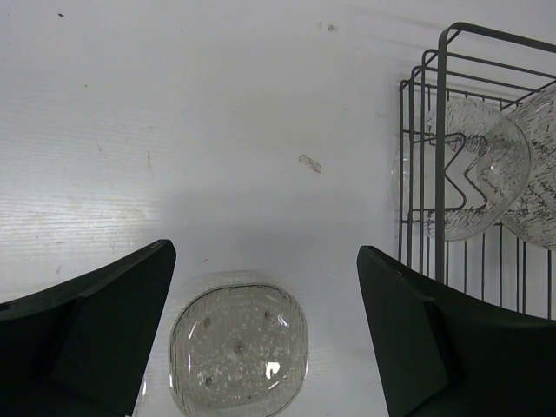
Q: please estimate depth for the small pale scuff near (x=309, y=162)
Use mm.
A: approximately 392 mm
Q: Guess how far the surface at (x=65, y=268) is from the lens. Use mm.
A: approximately 314 mm
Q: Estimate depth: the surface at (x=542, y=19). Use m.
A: approximately 0.515 m
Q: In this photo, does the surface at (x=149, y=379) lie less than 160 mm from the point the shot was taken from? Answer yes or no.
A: no
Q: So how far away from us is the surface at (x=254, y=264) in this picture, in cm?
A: approximately 36.9 cm
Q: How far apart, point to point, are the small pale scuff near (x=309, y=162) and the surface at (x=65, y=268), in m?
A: approximately 0.269 m
